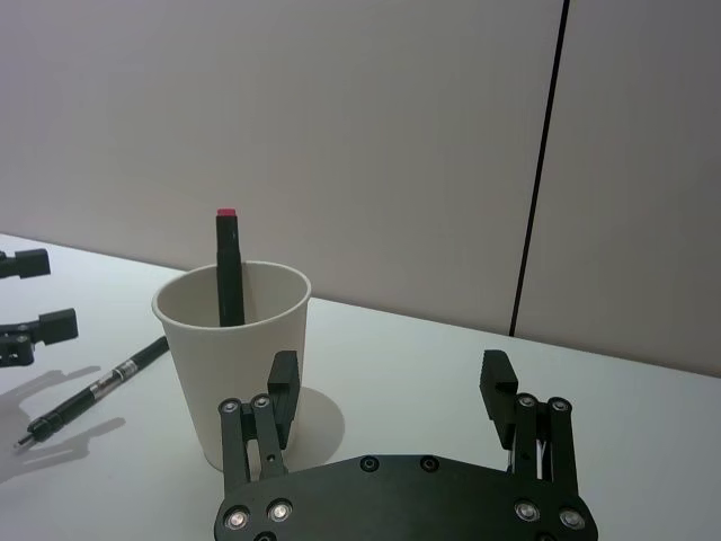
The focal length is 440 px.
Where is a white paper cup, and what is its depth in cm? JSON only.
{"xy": [223, 363], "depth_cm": 22.4}
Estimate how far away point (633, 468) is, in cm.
28.2
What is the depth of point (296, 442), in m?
0.301
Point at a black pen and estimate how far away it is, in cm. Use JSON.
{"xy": [49, 423], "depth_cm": 29.9}
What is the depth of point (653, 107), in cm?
32.2
